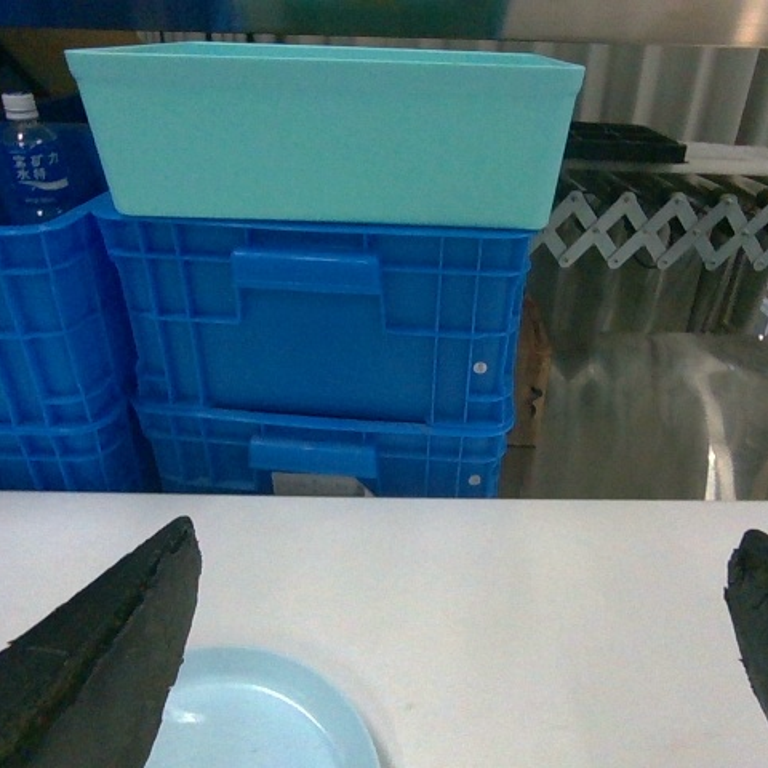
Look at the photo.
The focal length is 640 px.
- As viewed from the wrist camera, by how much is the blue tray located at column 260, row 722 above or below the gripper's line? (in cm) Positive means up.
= -25.1
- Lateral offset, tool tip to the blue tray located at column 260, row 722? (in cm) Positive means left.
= +9.1
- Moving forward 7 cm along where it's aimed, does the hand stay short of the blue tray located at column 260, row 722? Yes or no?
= Yes.
